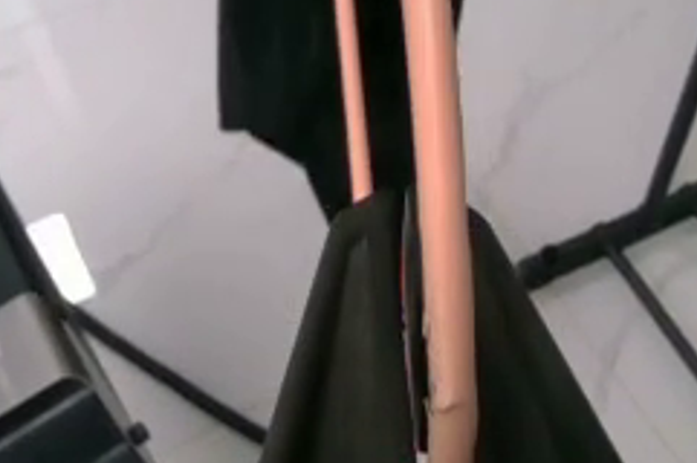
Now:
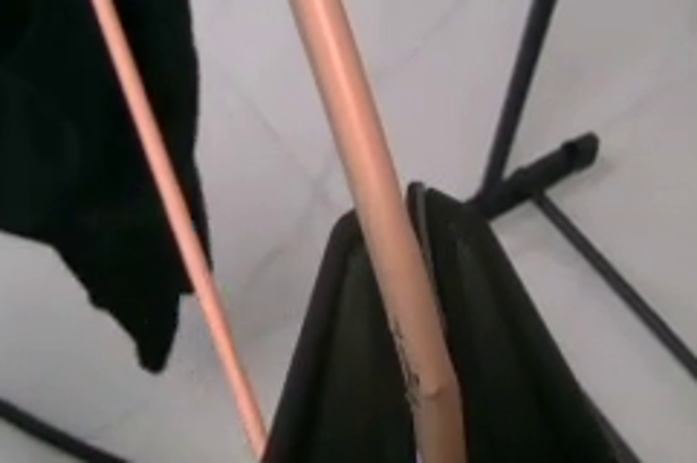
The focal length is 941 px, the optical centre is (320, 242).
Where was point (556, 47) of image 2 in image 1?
out of view
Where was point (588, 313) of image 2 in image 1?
out of view
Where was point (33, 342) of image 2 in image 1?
[201, 319]
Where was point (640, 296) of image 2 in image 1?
out of view
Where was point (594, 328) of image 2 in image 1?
out of view
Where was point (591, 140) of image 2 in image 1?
out of view
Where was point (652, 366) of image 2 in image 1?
out of view
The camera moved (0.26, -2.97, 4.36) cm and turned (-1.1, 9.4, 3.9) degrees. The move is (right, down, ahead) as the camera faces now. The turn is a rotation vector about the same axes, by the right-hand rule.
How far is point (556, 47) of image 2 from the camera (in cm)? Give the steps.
Match in image 1: out of view, so can't triangulate
Estimated depth ≈ 145.9 cm
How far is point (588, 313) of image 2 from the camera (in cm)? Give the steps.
Match in image 1: out of view, so can't triangulate
Estimated depth ≈ 123.6 cm
